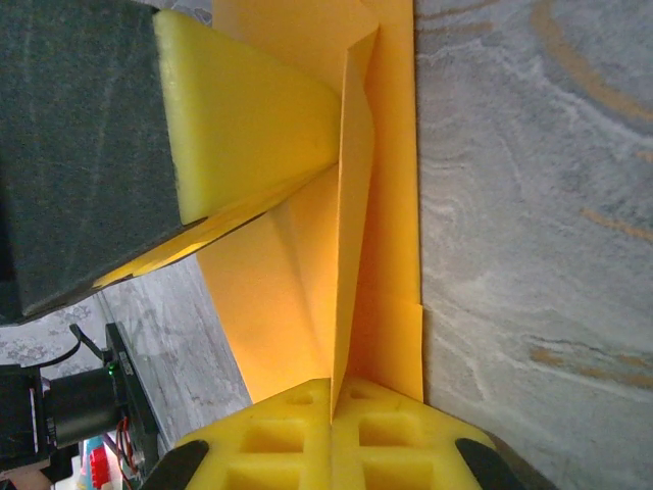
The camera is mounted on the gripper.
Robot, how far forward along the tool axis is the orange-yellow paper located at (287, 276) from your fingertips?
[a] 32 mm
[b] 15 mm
[a]
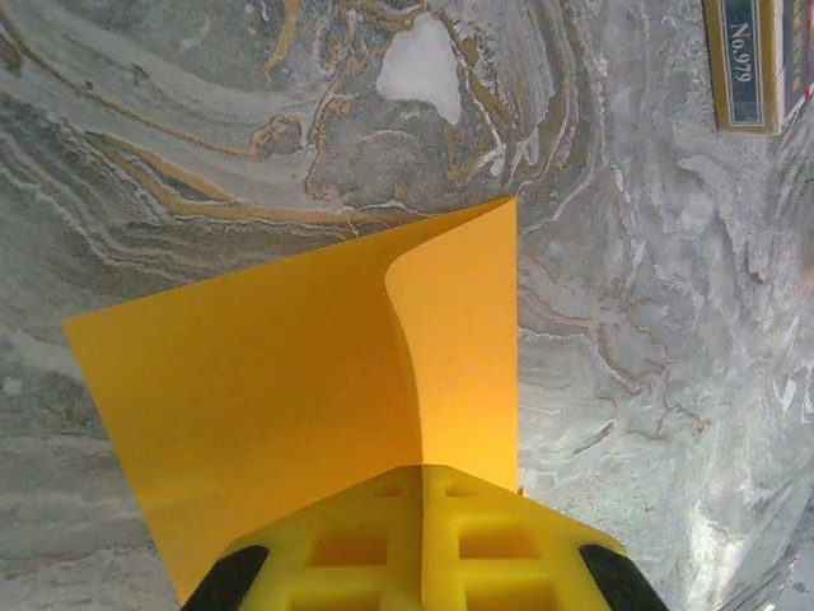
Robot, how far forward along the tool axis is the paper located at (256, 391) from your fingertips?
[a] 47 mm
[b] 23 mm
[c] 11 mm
[c]
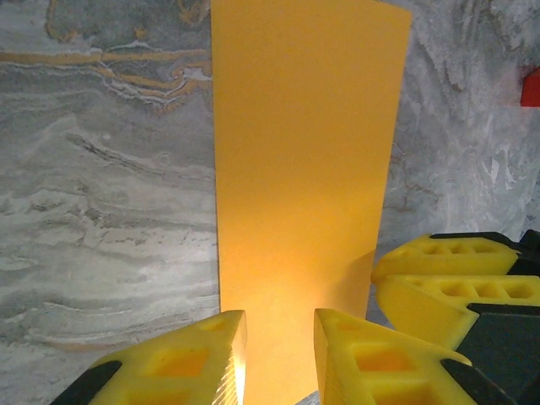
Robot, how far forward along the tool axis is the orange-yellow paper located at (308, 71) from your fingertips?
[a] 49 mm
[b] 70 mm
[b]
